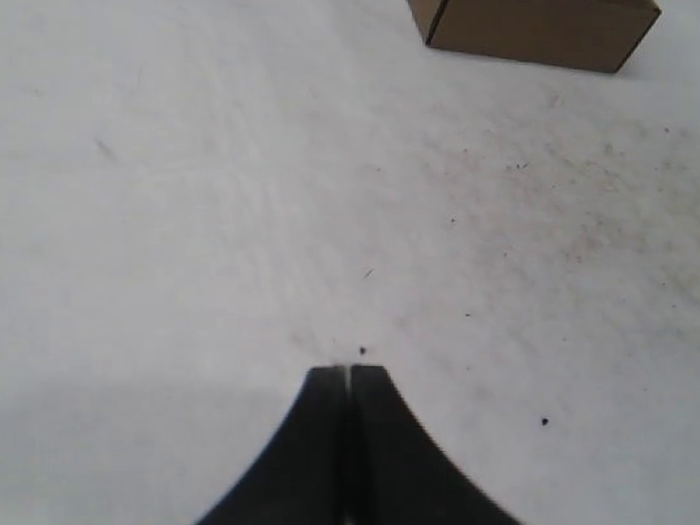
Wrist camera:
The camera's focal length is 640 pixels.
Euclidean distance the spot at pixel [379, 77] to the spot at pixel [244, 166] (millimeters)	117
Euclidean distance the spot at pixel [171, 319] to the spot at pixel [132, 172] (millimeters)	74
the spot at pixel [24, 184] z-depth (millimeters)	251
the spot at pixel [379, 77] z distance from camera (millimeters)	366
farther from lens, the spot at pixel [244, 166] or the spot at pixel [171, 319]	spot at pixel [244, 166]
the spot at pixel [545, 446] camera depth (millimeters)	249
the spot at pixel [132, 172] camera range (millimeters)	270
